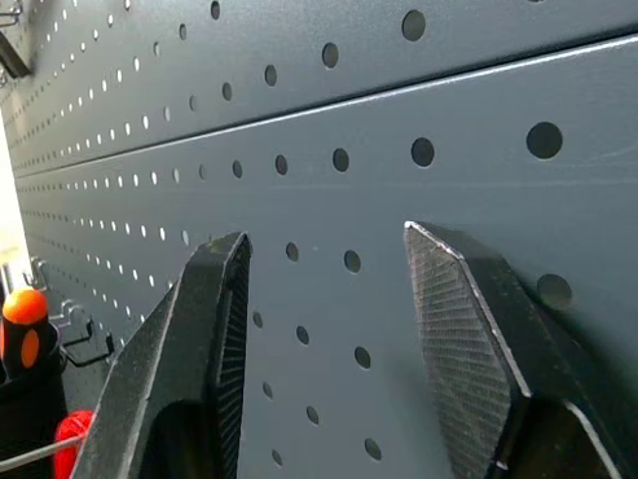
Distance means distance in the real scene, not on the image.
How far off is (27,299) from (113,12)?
165 mm

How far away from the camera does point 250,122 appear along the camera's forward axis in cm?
16.0

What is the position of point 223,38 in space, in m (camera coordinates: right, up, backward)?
(-0.031, 0.066, -0.161)

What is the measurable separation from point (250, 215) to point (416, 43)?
8.6cm

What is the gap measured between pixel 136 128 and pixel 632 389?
0.212 meters

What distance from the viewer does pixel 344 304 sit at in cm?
14.1

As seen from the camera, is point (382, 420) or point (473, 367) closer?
point (473, 367)

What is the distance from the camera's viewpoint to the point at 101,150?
281mm

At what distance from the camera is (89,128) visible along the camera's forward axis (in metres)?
0.291

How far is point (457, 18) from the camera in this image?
96 mm

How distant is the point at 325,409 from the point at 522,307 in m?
0.097

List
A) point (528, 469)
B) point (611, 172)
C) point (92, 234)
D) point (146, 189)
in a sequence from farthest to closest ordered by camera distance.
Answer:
1. point (92, 234)
2. point (146, 189)
3. point (611, 172)
4. point (528, 469)

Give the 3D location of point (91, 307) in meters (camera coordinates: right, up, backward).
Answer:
(-0.171, -0.051, -0.373)

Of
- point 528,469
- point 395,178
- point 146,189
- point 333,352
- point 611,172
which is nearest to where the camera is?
point 528,469

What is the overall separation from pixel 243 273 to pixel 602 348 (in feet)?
0.210

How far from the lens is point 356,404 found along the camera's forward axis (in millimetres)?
145

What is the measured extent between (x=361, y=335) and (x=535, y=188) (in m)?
0.061

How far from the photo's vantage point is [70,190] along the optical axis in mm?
353

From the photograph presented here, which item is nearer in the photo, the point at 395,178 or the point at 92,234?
the point at 395,178

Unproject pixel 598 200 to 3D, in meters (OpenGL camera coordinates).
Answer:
(0.047, 0.007, -0.088)

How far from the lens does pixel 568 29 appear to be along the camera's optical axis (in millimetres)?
84

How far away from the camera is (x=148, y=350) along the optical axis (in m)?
0.069
